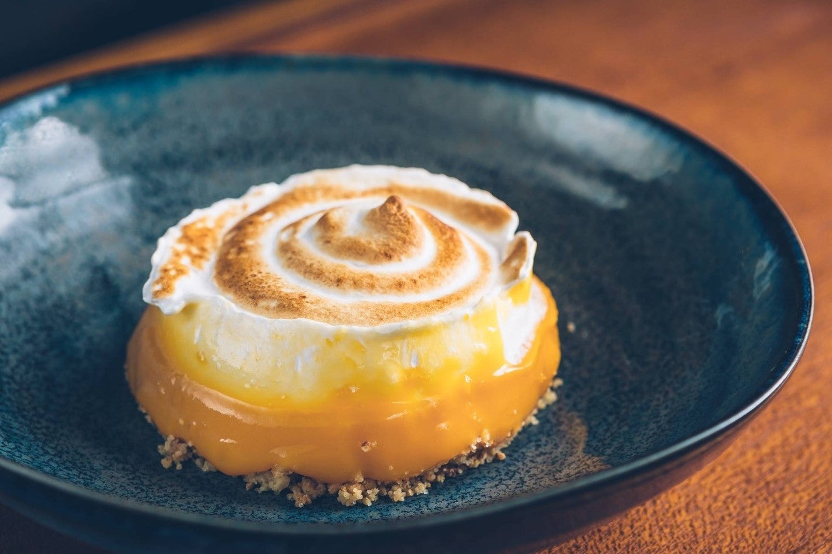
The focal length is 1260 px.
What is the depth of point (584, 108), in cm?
30.8
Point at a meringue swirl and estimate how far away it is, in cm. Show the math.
Position in the image: (344, 249)
Edges: (155, 258), (531, 239)
Size in pixels = √((531 − 155)² + (258 − 239)²) = 376 px
Real size ≈ 7.6 cm
Distance from the camera = focal length × real size ÷ size in pixels = 1260 × 7.6 ÷ 376 = 25.5 cm
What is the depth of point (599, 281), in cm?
29.1
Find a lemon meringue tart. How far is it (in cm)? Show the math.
Position in the image: (346, 335)
Edges: (130, 355), (556, 312)
Size in pixels = √((556 − 130)² + (355 − 312)²) = 428 px
Real size ≈ 8.3 cm
Distance from the camera = focal length × real size ÷ size in pixels = 1260 × 8.3 ÷ 428 = 24.4 cm
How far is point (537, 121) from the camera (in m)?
0.32
